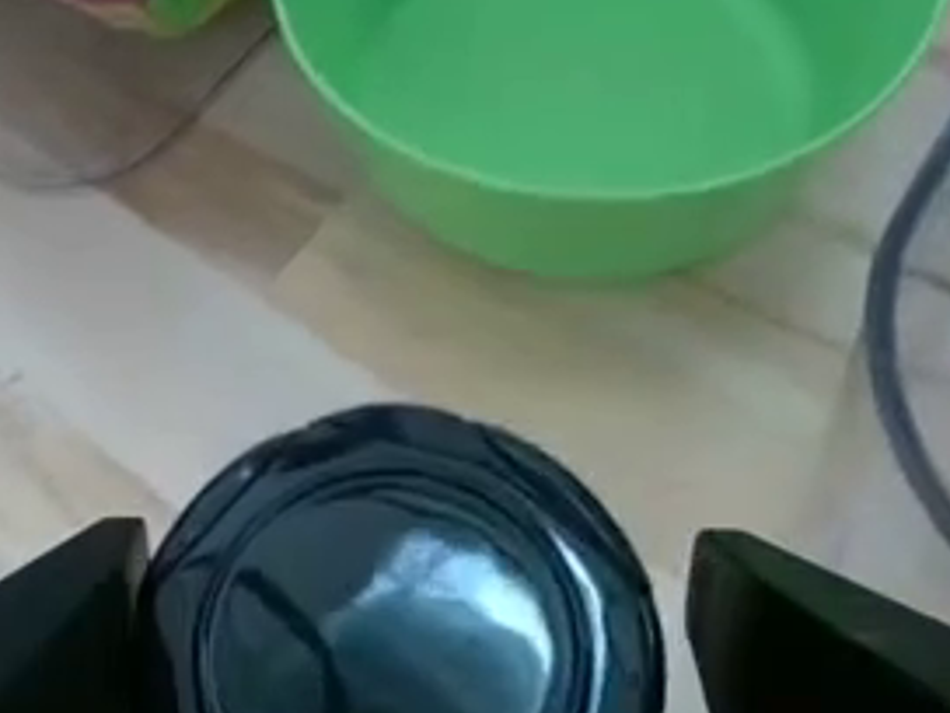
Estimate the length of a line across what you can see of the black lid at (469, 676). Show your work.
Real span ~ 4.3 cm
Opposite edges: (137, 676), (661, 676)
Apparent span = 661 - 137 = 524 px
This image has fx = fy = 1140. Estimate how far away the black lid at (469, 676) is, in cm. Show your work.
Depth = focal length * real span / apparent span = 1140 * 4.3 / 524 = 9.4 cm
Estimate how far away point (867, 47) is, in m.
0.21
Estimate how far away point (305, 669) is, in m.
0.09
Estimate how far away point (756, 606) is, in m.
0.09
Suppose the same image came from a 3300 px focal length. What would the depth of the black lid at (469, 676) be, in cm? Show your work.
Depth = focal length * real span / apparent span = 3300 * 4.3 / 524 = 27.1 cm
